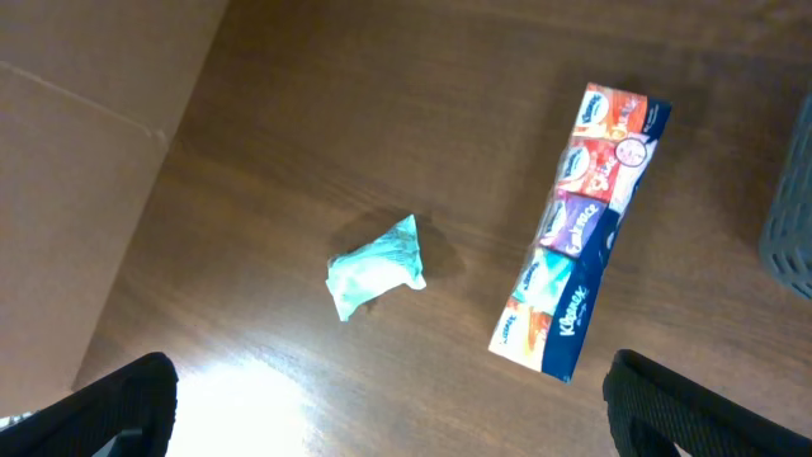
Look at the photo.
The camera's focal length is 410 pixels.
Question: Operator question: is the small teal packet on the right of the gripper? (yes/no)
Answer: No

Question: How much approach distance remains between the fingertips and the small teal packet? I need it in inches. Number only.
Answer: 11.8

